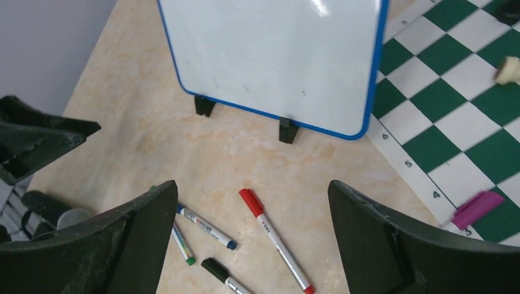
### On which side, left or right, of the fingers is the whiteboard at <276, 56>? Reply in plain English.
Right, as far as I can tell.

### gripper has to go right for the purple-capped marker at <486, 200>?
Yes

### Left or right: which way must the jaws travel to line up with the white marker at <197, 217>? Reply in plain English.
Left, no doubt.

### How far forward of the tool tip is the whiteboard, along the tool axis? Reply in plain English.
Close to 0.178 m.

